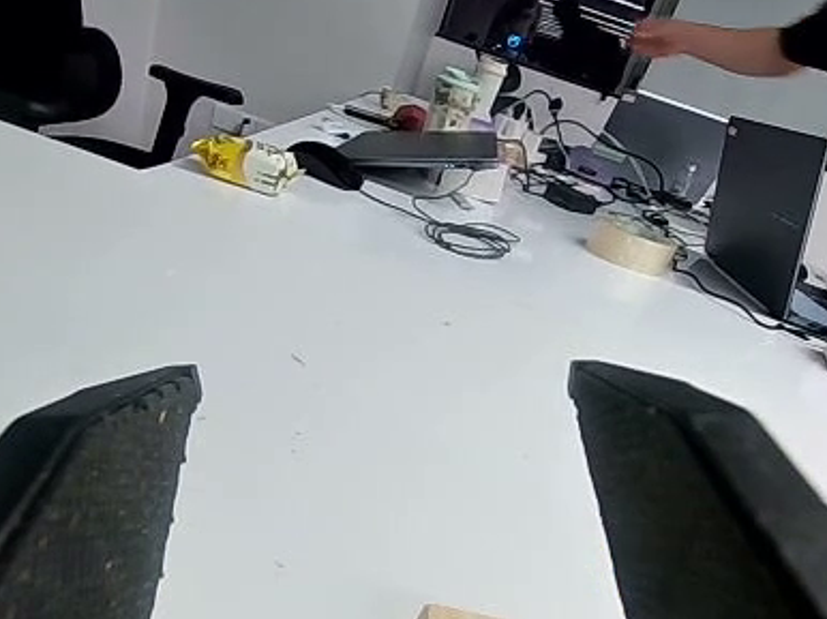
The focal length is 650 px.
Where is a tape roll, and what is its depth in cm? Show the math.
Location: (630, 245)
Edge pixels: (594, 229), (673, 261)
Apparent size = √((673 - 594)² + (261 - 229)²) = 85 px
Actual size ≈ 11.3 cm
Distance from the camera = focal length × actual size / apparent size = 650 × 11.3 / 85 = 86.4 cm
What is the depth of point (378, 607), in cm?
23.7
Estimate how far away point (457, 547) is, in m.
0.280
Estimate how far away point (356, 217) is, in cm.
69.0
